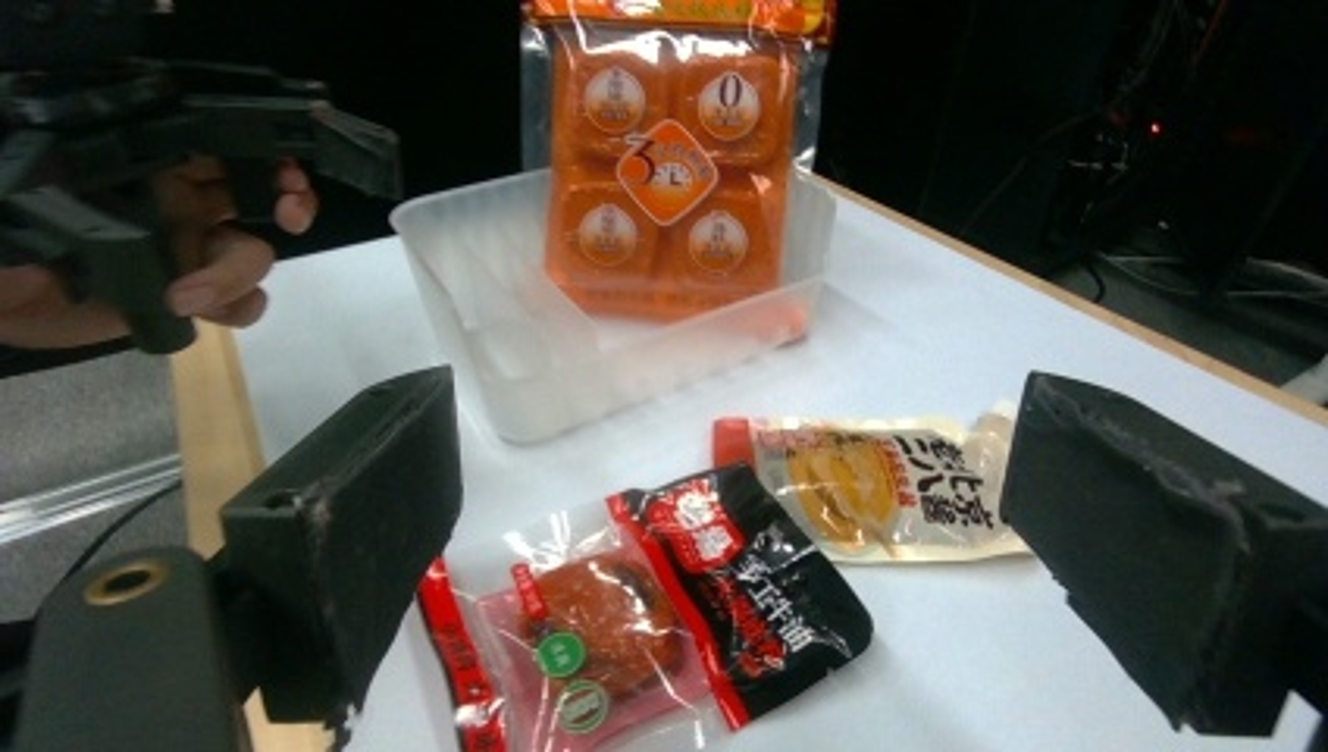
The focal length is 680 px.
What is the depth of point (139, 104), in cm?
22.7
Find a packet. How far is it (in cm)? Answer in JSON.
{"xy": [653, 615], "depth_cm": 25.9}
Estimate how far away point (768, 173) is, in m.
0.416
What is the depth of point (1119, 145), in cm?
165.3
